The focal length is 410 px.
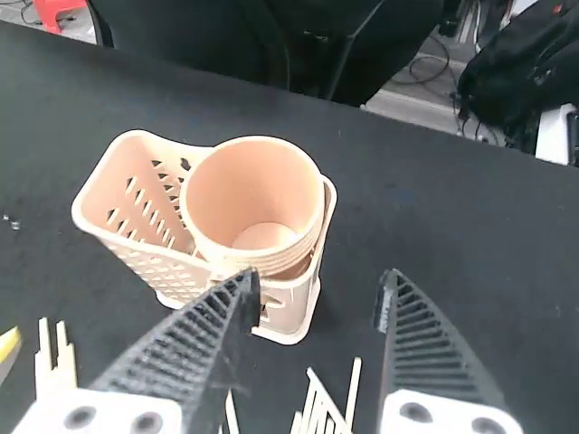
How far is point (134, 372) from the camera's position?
0.285 ft

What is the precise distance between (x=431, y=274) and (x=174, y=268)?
0.24 metres

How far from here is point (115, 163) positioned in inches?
10.24

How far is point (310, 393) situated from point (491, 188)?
10.28 inches

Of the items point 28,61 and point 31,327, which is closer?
point 31,327

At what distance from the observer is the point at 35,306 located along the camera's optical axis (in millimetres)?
371

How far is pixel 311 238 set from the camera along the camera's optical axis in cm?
20.9

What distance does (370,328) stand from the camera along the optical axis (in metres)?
0.35

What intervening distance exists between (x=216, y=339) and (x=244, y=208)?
17.0cm

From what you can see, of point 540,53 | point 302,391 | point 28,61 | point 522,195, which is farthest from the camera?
point 540,53

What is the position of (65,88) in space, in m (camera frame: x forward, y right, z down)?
(0.481, -0.255, -0.144)

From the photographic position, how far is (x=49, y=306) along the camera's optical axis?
371 mm

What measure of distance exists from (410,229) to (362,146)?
10.2 cm

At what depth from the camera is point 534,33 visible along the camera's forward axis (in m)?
0.86

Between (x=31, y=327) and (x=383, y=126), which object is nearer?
(x=31, y=327)

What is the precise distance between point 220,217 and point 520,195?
31.1 centimetres

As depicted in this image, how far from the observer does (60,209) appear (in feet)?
1.35

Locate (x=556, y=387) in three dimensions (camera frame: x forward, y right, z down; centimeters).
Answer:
(32.8, 21.8, 14.1)

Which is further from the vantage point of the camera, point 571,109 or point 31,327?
point 571,109

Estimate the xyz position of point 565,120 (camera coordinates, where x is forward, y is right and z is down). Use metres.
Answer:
(0.853, 0.583, -0.188)

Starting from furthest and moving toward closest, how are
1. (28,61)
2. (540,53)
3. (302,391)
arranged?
(540,53)
(28,61)
(302,391)

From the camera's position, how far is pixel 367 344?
348 mm

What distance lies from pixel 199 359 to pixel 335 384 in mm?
272
